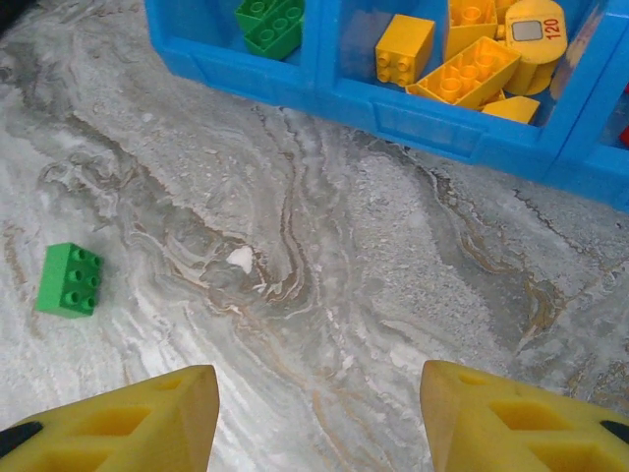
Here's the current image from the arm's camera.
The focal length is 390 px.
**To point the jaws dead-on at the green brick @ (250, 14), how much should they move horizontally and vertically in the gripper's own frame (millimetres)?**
You'd move 61 millimetres to the left and 108 millimetres up.

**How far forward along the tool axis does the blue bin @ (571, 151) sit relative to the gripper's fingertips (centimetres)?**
Roughly 13.3 centimetres.

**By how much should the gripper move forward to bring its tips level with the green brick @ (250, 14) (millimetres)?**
Something like 343 millimetres.

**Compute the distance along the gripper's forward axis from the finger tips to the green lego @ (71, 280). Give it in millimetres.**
The green lego @ (71, 280): 160 millimetres.

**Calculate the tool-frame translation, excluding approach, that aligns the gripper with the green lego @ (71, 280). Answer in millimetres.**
The in-plane displacement from the gripper axis to the green lego @ (71, 280) amounts to 173 millimetres to the left and 70 millimetres down.

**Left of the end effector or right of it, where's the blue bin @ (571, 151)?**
Should be right.

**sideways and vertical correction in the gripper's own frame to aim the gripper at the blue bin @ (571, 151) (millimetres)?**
Aligning the claw with the blue bin @ (571, 151) in the gripper's frame takes 136 millimetres to the right and 26 millimetres up.

